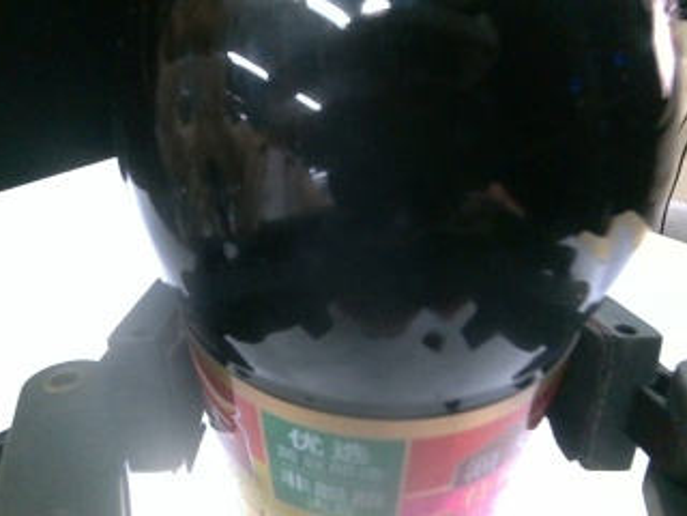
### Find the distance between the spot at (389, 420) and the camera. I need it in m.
0.062

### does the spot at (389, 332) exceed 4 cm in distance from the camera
Yes

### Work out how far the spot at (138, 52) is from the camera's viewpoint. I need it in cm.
5.2

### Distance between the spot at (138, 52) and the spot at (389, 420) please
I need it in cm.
5.5

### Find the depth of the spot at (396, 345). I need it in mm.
55

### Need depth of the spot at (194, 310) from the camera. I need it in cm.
6.3

